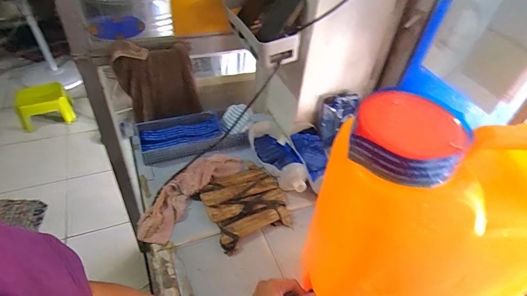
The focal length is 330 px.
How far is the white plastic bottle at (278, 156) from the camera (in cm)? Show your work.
Edge pixels: (254, 123), (303, 192)
Real size ≈ 22.3 cm
Size in pixels = √((303 - 254)² + (192 - 123)²) = 85 px
Distance from the camera = focal length × real size / size in pixels = 330 × 22.3 / 85 = 86.6 cm
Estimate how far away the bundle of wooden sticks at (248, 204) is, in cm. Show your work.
Edge pixels: (212, 221), (281, 189)
Real size ≈ 18.1 cm
Size in pixels = √((281 - 212)² + (221 - 189)²) = 76 px
Distance from the camera = focal length × real size / size in pixels = 330 × 18.1 / 76 = 78.6 cm
